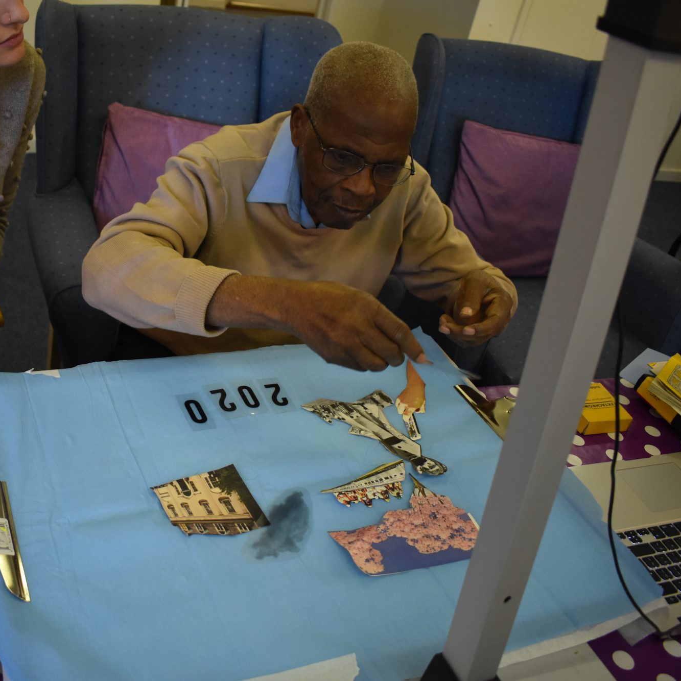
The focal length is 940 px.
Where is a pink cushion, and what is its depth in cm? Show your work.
Position in the image: (511, 196)
Edge pixels: (503, 131), (521, 276)
Size in the image = sqrt((521 - 503)**2 + (276 - 131)**2) = 146 px
True size ~ 30.5 cm
Distance from the camera = focal length * true size / size in the image = 940 * 30.5 / 146 = 196.4 cm
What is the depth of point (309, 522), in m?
1.006
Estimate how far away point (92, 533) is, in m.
0.946
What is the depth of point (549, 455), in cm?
67.2
